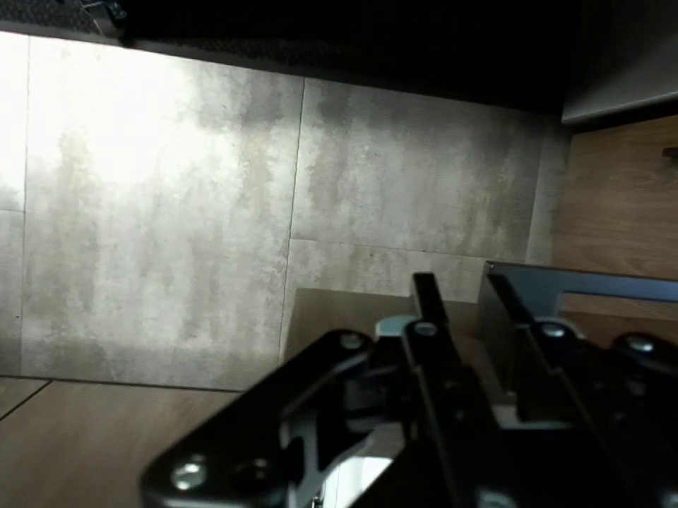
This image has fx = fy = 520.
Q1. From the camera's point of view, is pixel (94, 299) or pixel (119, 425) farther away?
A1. Pixel (94, 299)

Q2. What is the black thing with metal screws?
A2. It is part of a robotic gripper.

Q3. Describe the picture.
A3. A black gripper reaches in from the bottom over a mottled tiled floor, with wood-look surfaces around it and a dark area along the top.

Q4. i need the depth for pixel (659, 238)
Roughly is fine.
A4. Approx. 0.62 m

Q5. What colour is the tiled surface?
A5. Mottled grey-beige

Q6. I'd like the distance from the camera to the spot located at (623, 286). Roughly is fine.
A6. Approx. 0.23 m

